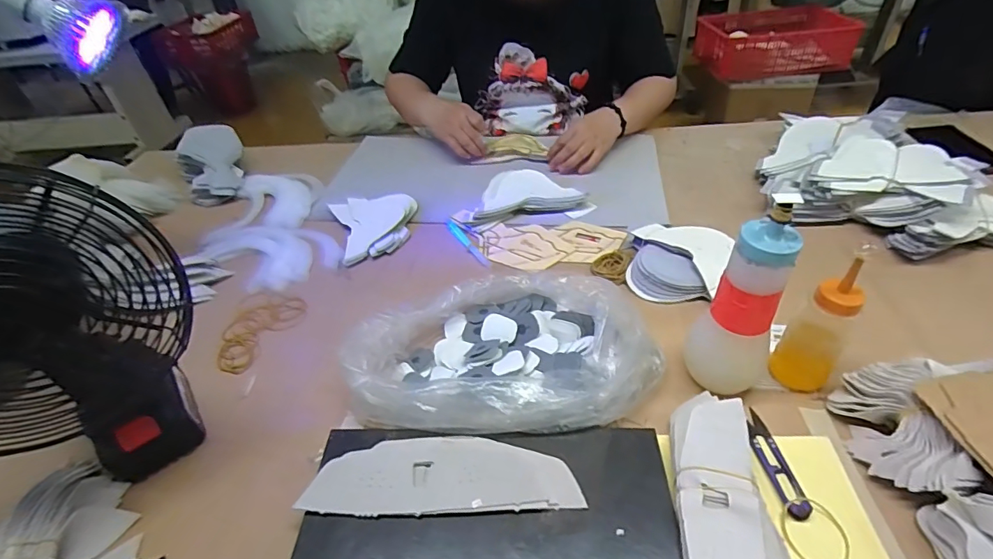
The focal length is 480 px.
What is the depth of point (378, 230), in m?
0.72
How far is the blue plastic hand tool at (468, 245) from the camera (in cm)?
69.7
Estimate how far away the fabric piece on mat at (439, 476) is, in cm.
40.8
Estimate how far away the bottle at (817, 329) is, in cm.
43.9
